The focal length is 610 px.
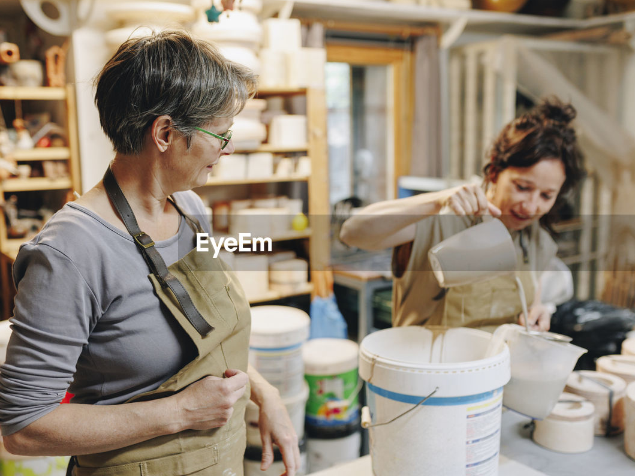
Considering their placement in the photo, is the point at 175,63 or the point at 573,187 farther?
the point at 573,187

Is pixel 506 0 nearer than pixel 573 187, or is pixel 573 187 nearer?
pixel 573 187

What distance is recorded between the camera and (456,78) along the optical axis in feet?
13.9

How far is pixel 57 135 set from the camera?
2.90 m

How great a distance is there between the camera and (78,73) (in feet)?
9.29

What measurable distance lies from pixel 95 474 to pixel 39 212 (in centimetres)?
229

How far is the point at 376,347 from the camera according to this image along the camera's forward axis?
125cm

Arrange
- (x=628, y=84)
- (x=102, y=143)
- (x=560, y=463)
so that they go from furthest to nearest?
(x=628, y=84), (x=102, y=143), (x=560, y=463)

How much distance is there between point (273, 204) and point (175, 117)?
7.67 ft

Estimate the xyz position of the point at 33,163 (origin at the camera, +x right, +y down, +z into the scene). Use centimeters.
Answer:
(-138, -36, 292)

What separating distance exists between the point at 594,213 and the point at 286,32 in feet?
8.30

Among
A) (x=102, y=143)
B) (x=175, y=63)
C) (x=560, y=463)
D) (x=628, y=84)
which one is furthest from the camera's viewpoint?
(x=628, y=84)

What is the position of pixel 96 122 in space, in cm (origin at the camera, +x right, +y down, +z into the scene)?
(-104, -55, 285)

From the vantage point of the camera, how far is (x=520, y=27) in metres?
4.51

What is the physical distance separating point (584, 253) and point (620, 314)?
184 centimetres

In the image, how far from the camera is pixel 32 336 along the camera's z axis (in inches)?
32.1

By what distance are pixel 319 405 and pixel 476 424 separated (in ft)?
4.54

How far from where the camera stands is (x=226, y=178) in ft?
9.91

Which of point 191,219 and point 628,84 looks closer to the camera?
point 191,219

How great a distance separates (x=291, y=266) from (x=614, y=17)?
2.92 metres

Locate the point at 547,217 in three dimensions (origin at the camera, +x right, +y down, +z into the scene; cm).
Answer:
(57, -5, 153)

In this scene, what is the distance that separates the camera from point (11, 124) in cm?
313

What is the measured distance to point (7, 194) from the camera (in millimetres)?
3148
